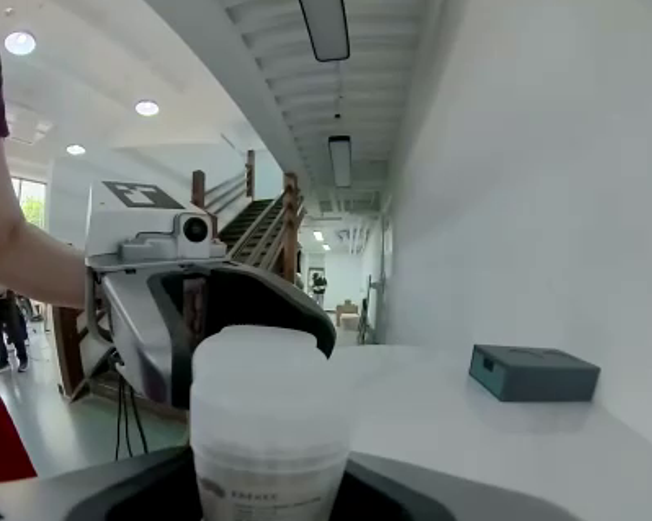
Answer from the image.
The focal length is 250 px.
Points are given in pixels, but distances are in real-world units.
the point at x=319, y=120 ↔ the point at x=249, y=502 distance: 9.7 ft
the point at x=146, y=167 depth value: 8.3 ft
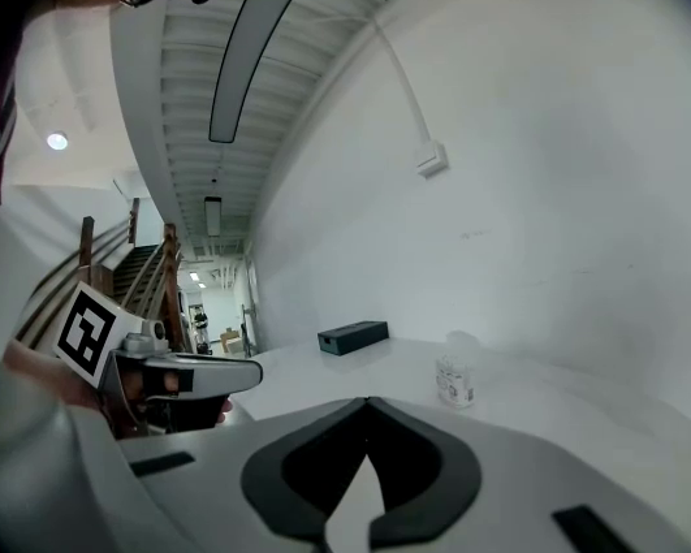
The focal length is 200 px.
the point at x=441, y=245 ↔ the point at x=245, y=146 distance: 7.4 ft
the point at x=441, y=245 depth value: 1.8 ft
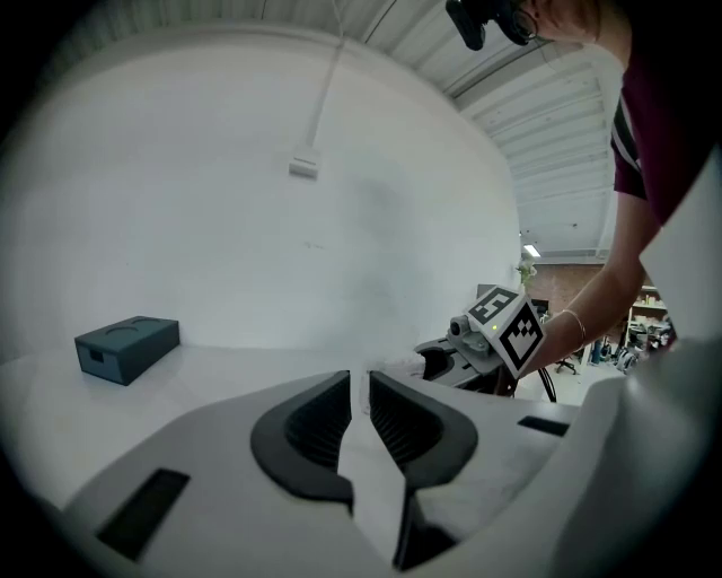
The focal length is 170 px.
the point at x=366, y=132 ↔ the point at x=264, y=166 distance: 1.4 ft
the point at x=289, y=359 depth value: 1.3 ft
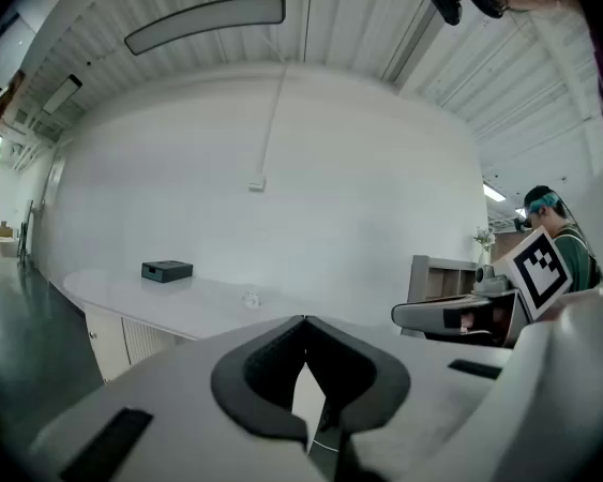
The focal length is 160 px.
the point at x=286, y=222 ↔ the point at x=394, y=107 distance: 4.4 ft
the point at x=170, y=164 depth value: 2.8 ft
